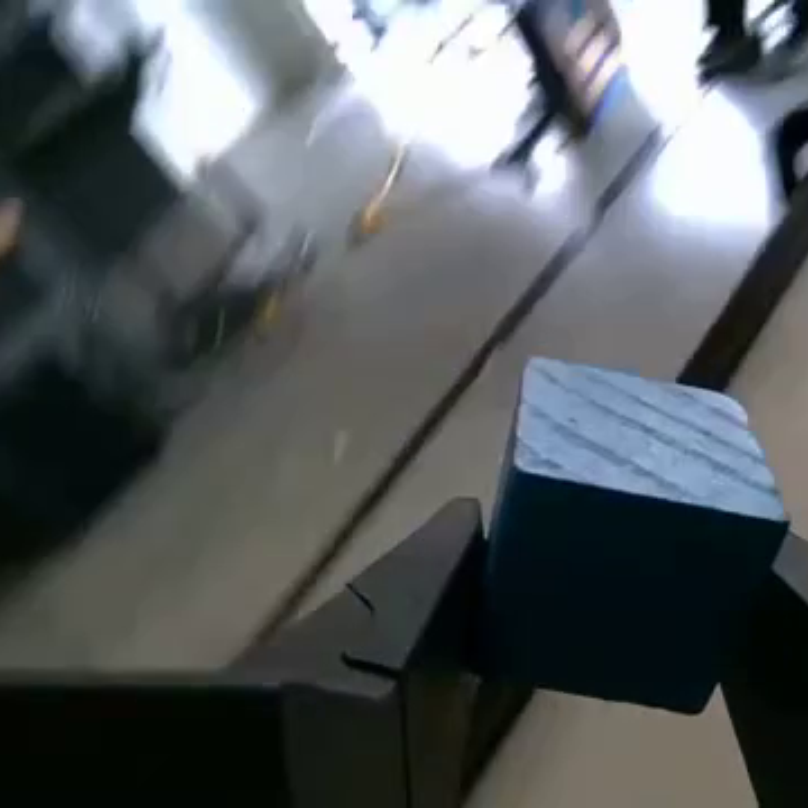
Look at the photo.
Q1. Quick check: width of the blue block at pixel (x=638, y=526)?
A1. About 30 millimeters across.

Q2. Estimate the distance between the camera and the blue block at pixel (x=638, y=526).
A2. Approximately 77 millimeters.

